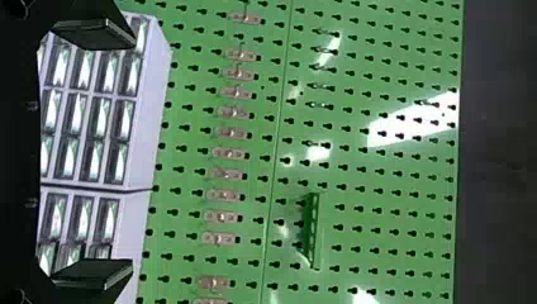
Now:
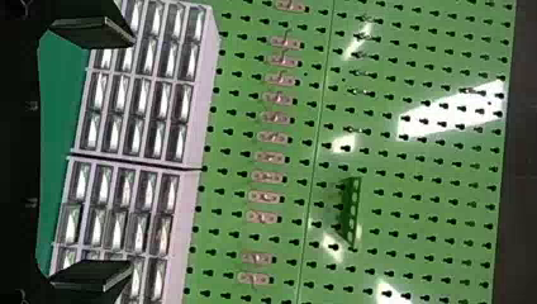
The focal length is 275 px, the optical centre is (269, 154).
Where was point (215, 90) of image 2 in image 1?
[167, 105]
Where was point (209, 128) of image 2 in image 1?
[161, 145]
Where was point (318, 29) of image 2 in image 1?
[275, 42]
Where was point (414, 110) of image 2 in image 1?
[372, 123]
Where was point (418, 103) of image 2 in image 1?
[376, 115]
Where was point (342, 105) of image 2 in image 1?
[301, 119]
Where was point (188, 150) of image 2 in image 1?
[129, 171]
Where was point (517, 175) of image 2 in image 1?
[472, 184]
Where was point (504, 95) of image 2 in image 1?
[456, 107]
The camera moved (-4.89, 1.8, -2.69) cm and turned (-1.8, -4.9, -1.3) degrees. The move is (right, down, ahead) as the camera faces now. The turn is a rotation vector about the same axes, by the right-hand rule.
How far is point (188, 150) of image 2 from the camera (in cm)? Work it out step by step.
Match in image 1: (129, 171)
Lens distortion: small
Without the rotation = (129, 171) rotated by (1.8, 4.9, 1.3) degrees = (157, 159)
Disparity in x = 157 - 188 = -31 px
Pixels from centre = 157 - 269 = -112 px
Depth = (focal length * move right - pixels from centre * move ahead) / disparity = (275 * (-4.89) - (-112) * (-2.69)) / (-31) = (-1344.75 - 301.28) / (-31) = -1646.03 / (-31) = 53.1 cm
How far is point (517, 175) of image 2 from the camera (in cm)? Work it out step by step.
Match in image 1: (472, 184)
Lens distortion: small
Without the rotation = (472, 184) rotated by (1.8, 4.9, 1.3) degrees = (509, 182)
Disparity in x = 509 - 517 = -8 px, too small to triangulate
Depth by eye: about 78.3 cm
